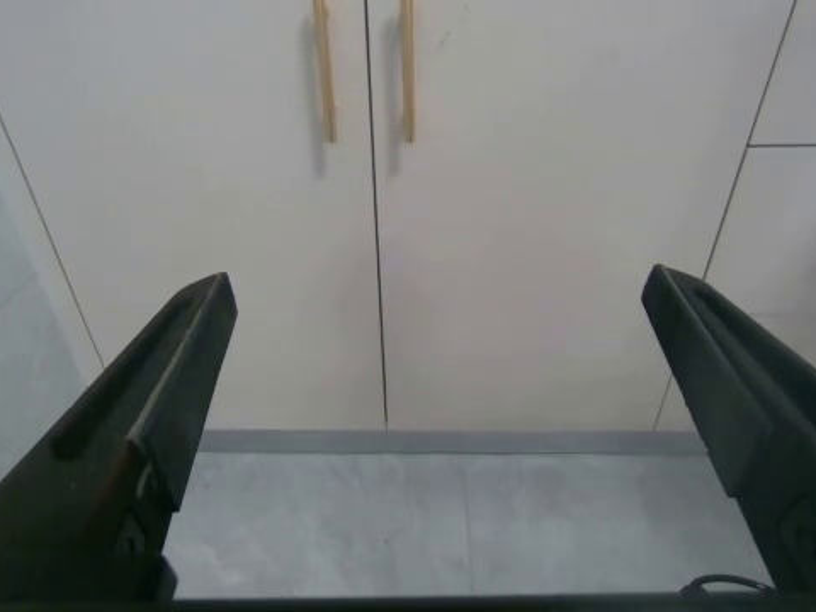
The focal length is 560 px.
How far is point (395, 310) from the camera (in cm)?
73.8
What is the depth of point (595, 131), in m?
0.59
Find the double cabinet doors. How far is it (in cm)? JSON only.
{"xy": [369, 223], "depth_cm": 66.3}
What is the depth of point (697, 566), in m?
0.81
